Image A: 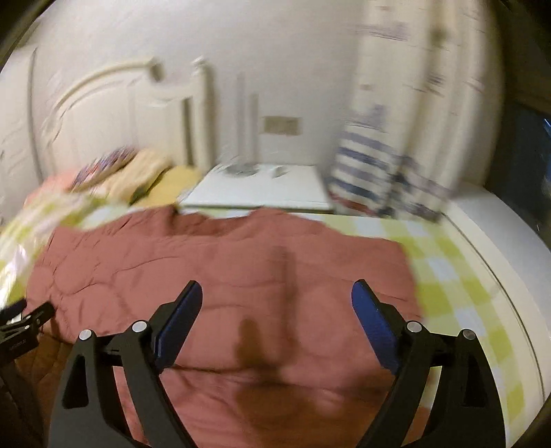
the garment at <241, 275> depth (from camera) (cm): 17.9
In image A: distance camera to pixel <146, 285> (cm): 16.1
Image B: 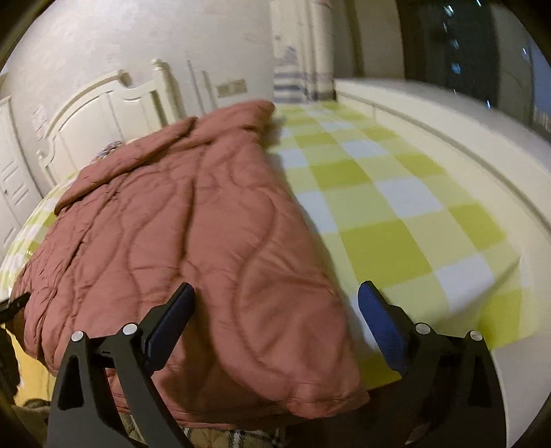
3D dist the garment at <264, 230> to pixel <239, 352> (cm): 7.4
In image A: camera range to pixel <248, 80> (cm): 79.7
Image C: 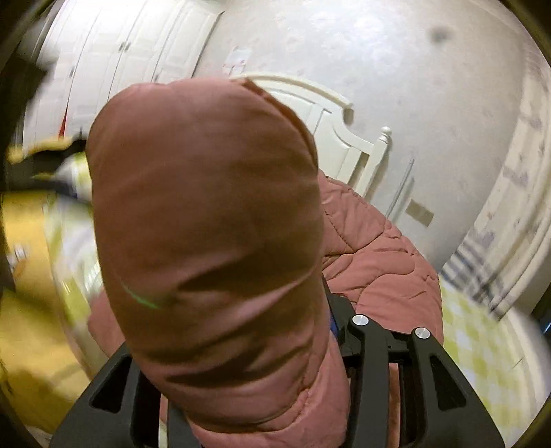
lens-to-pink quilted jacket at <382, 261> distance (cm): 23.8
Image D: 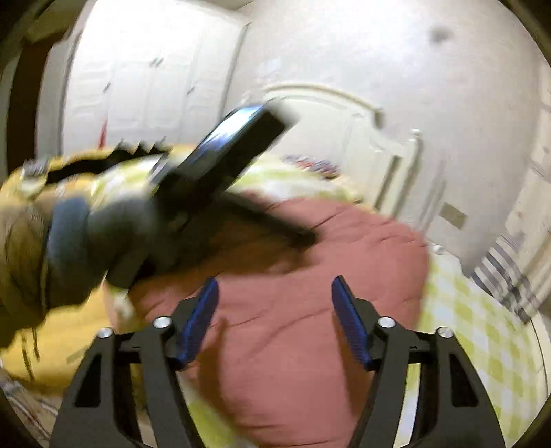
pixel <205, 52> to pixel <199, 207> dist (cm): 230.2
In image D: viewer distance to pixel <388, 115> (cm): 103.6
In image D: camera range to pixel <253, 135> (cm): 15.6
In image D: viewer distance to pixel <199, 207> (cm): 14.8
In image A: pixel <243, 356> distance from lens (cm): 12.8
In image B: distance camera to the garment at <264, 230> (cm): 13.2
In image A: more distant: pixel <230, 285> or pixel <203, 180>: pixel <203, 180>
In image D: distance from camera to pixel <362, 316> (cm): 8.3
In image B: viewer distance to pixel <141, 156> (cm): 29.6
